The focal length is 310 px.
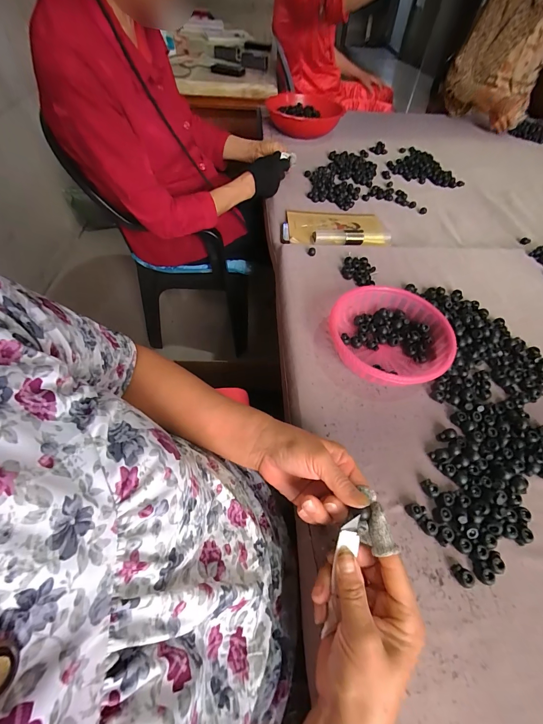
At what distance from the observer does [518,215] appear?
72.6 cm

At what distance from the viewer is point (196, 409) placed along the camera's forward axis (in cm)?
33.6

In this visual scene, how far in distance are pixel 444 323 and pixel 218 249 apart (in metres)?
0.573

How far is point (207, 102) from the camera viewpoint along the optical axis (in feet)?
4.780

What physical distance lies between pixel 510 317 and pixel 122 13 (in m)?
0.866

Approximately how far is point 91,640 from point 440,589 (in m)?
0.309

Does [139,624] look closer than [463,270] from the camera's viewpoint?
Yes

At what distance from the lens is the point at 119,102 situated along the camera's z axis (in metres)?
0.517

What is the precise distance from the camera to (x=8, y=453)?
153 millimetres

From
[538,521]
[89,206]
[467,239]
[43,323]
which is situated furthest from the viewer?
[89,206]

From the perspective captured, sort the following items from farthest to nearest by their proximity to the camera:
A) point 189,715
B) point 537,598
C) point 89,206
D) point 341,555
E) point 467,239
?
point 89,206
point 467,239
point 537,598
point 341,555
point 189,715

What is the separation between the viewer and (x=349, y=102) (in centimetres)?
151.1

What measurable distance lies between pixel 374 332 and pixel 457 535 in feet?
0.897

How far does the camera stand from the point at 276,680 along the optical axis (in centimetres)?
30.1

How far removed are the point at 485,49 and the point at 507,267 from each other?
103.5cm

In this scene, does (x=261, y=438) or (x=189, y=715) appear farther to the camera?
(x=261, y=438)

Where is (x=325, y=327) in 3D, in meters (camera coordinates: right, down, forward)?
(0.087, -0.055, 0.488)

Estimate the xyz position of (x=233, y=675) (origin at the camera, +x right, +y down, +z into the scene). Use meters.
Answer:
(-0.027, 0.224, 0.221)

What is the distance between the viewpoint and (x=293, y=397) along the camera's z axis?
1.402 feet

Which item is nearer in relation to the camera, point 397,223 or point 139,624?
point 139,624

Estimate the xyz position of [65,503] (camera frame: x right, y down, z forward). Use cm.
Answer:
(-10.4, 7.2, 15.7)

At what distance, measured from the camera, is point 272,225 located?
659 millimetres

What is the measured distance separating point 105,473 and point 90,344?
0.455 feet
